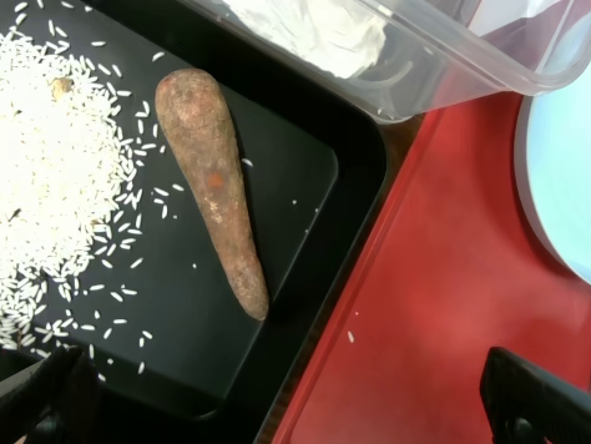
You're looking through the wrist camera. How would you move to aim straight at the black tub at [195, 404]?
Left by 49 mm, down by 107 mm
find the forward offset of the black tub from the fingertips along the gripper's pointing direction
79 mm
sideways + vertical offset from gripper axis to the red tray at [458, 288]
Right by 104 mm, down by 70 mm
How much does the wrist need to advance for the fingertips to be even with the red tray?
133 mm
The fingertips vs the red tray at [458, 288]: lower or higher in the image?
Lower
